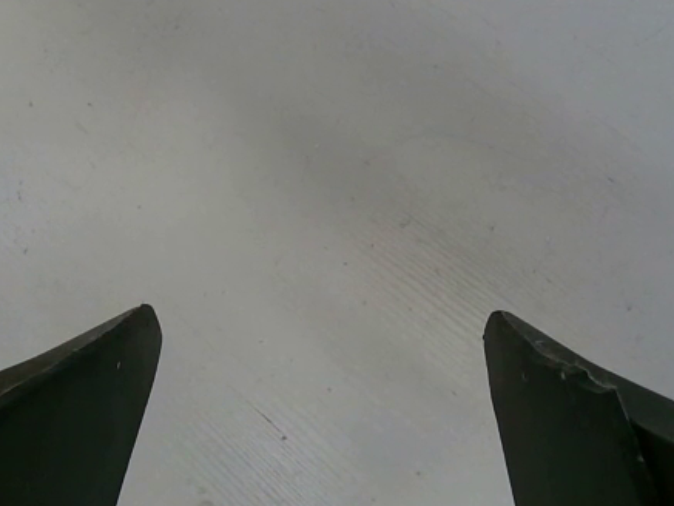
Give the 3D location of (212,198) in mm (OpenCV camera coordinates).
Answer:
(-71, -31, 346)

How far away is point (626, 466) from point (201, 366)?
0.925ft

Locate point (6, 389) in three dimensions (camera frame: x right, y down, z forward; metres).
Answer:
(-0.051, 0.021, 0.093)

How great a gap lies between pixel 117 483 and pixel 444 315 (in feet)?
0.737

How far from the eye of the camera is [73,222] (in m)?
0.352

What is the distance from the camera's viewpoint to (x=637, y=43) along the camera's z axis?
333 mm

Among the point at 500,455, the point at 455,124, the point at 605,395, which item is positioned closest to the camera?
the point at 605,395

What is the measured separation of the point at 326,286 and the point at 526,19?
18.9 cm

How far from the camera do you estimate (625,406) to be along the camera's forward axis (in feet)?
0.284

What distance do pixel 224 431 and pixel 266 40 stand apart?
224 mm

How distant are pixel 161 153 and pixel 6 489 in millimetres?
289

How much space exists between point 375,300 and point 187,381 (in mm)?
113

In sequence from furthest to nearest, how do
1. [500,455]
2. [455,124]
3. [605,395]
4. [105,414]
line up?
[455,124] > [500,455] > [105,414] > [605,395]

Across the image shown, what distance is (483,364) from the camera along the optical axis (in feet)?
1.039

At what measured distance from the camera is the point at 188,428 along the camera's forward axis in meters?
0.328

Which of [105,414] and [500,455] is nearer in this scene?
[105,414]

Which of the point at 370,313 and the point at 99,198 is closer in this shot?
the point at 370,313

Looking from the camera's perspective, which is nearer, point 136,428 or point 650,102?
point 136,428

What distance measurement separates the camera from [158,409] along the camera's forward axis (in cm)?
33.2

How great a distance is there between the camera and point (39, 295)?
13.71 inches

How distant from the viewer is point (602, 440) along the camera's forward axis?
0.273ft

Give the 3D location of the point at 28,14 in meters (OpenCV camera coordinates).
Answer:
(-0.191, -0.148, 0.375)

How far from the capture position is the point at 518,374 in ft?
0.399
